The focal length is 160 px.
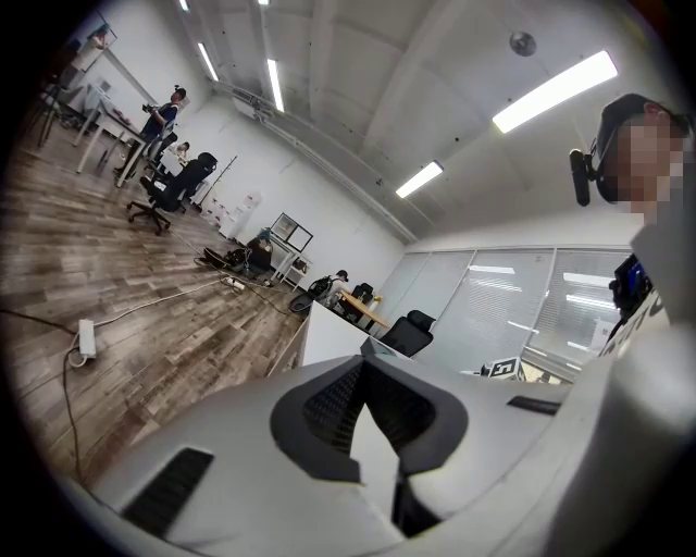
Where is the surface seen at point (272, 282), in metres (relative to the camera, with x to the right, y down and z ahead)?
(-1.563, 0.178, 2.812)

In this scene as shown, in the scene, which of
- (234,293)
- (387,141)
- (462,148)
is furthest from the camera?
(387,141)

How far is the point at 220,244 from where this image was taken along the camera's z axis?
249.7 centimetres

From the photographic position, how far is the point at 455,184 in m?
2.763

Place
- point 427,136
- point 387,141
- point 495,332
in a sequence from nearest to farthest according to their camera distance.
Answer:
point 495,332, point 427,136, point 387,141

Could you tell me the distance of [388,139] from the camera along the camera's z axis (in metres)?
2.814

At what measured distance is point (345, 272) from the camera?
304.7 centimetres

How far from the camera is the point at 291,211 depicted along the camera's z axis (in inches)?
140.00

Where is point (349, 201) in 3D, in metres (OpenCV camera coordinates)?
(-0.191, -1.769, 3.886)

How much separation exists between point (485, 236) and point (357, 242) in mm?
2710

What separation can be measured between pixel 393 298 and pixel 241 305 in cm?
264.0

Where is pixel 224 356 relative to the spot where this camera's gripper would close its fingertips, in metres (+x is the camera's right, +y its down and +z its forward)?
(-0.928, 0.528, 0.768)

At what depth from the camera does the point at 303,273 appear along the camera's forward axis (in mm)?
3514

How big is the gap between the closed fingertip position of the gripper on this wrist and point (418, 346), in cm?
151.9

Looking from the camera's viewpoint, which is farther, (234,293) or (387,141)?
(387,141)

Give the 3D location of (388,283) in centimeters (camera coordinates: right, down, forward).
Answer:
(76.0, 26.0, 389.8)

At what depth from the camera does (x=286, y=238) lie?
3.028 meters

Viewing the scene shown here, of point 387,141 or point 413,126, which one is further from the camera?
point 387,141

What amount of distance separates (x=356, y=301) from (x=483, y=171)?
121.27 inches

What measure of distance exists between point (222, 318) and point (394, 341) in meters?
1.647

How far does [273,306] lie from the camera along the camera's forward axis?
2.109m

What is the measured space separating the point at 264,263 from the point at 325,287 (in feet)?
3.565

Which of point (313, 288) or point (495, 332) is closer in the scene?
point (495, 332)

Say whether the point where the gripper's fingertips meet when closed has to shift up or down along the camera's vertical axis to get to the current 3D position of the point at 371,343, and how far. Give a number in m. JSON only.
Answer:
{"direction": "down", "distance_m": 0.224}

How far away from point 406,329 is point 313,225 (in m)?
3.088

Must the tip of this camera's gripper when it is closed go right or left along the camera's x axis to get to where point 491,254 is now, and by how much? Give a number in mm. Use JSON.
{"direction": "right", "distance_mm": 1828}

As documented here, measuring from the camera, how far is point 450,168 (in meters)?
2.530
